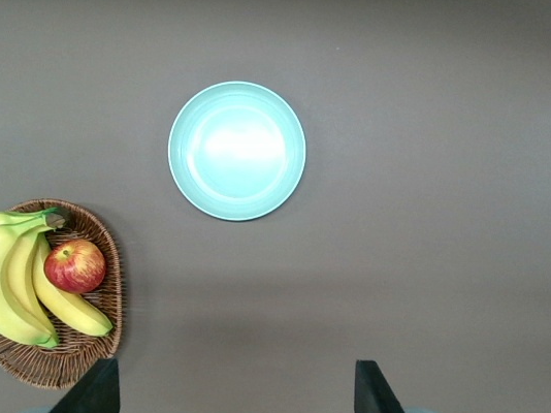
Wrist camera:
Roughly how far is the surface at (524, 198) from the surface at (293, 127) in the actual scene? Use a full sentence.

The surface at (524, 198) and the surface at (293, 127) are 14.5 in apart.

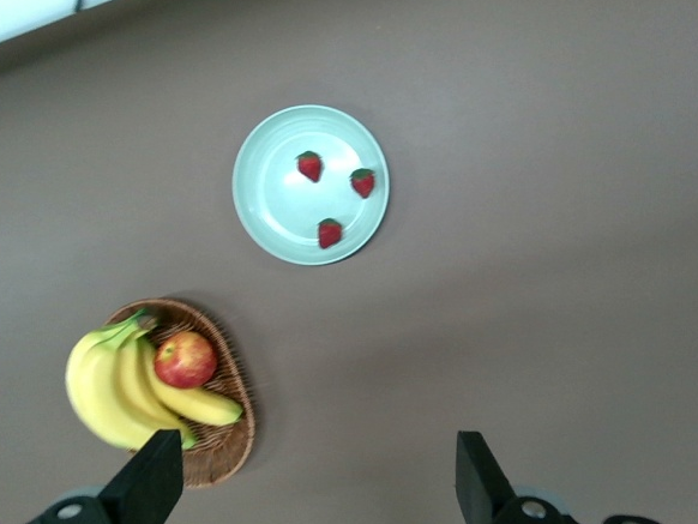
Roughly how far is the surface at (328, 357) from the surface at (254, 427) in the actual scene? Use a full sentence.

The surface at (328, 357) and the surface at (254, 427) are 6.0 in apart.

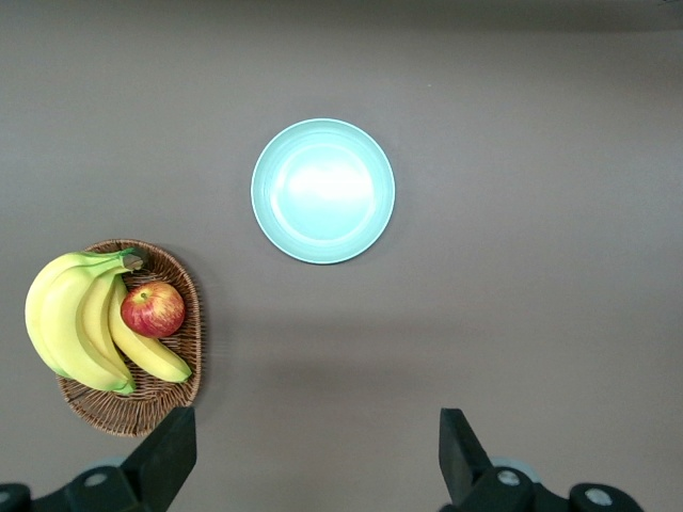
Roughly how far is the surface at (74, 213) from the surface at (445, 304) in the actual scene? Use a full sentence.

The surface at (74, 213) and the surface at (445, 304) are 21.7 in apart.

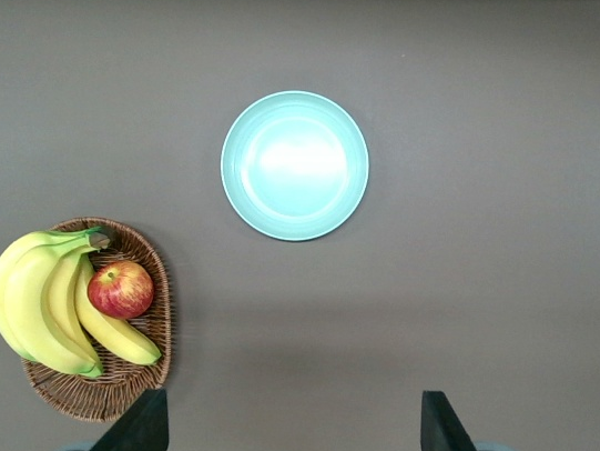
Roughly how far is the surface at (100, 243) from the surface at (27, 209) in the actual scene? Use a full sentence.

The surface at (100, 243) and the surface at (27, 209) are 6.4 in apart.

